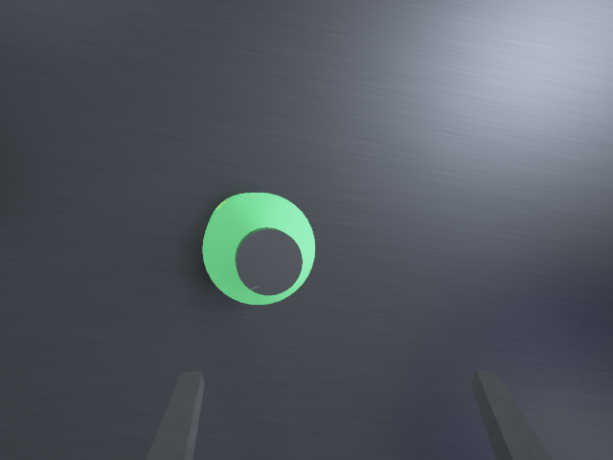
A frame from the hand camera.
> Compute the depth of the bottle near (260, 250) in camera coordinates.
(A) 39.9 cm (B) 72.4 cm (C) 21.9 cm
(C) 21.9 cm
> How much approach distance remains between the fingertips and the surface at (451, 371)?
(A) 13.9 cm (B) 6.4 cm (C) 20.5 cm (D) 9.5 cm
(C) 20.5 cm
> Along the line the hand is pointing, how far ahead of the fingertips does the surface at (580, 95) lie?
(A) 16.8 cm (B) 34.5 cm
(B) 34.5 cm
> Relative to my gripper, is the bottle near (260, 250) on the left or the right?
(A) left (B) right
(A) left
> To grab the surface at (451, 371), do I steer left or right?
(A) right (B) left
(A) right
